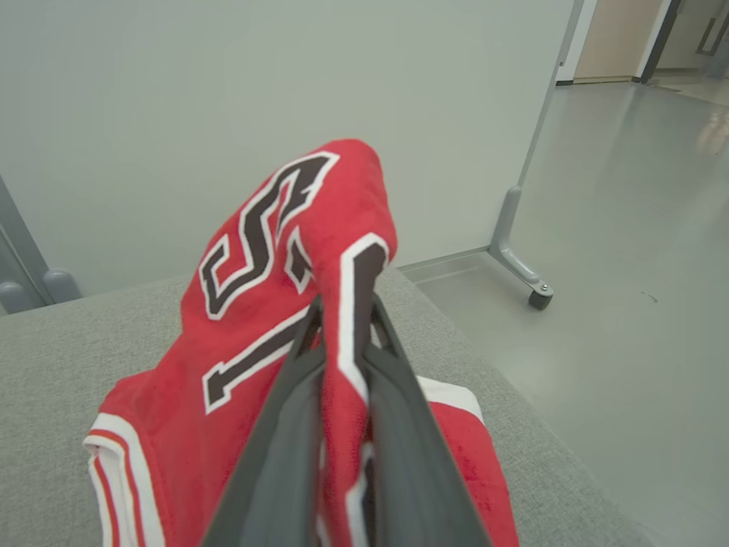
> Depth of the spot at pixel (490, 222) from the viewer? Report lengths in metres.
It's about 0.967 m away.
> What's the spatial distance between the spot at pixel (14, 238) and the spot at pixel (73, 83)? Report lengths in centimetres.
About 25.3 cm apart.
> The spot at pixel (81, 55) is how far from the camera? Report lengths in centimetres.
The depth is 43.6 cm.
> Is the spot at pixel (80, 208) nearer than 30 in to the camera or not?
Yes
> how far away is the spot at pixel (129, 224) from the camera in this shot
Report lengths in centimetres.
I'd say 57.6 cm.
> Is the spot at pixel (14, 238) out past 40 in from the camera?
No
